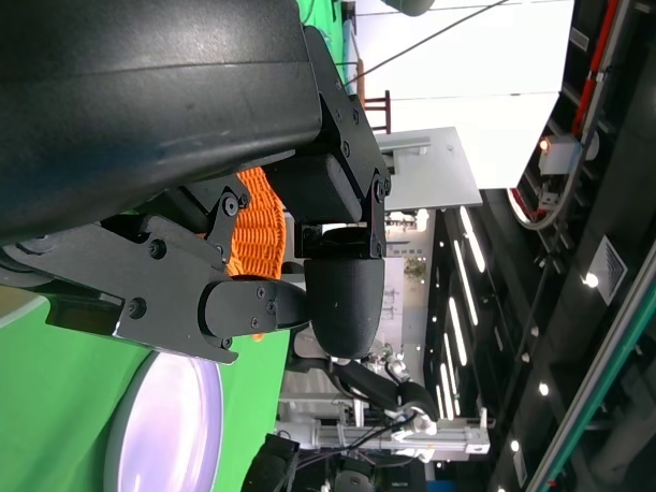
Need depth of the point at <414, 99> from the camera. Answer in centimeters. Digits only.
218.9
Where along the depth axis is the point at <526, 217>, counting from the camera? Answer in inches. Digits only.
216.9
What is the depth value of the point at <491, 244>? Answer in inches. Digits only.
239.2
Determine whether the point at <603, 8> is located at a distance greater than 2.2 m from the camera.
yes
